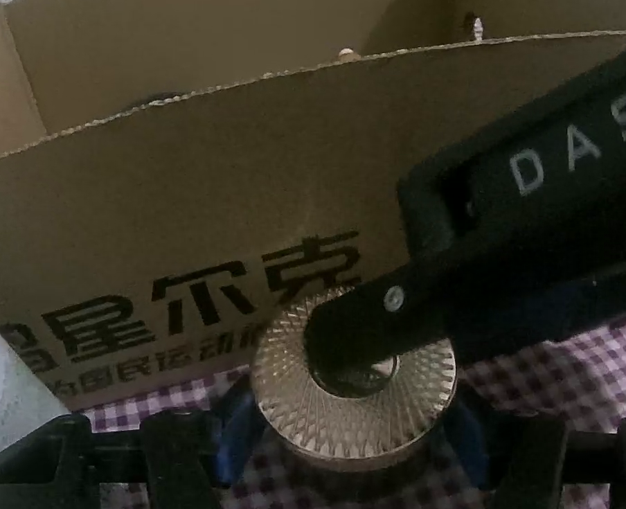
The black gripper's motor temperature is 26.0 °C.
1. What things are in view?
There is a cardboard box with Chinese writing, a round ribbed gold lid-like object, a purple and white checked cloth and black gripper parts.
2. Which is at a greater distance from the camera, pixel x=540, y=460 or pixel x=136, y=354?
pixel x=136, y=354
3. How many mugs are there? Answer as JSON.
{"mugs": 0}
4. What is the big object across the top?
It is an open cardboard box.
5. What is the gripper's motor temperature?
The gripper's motor temperature is 26.0 °C.
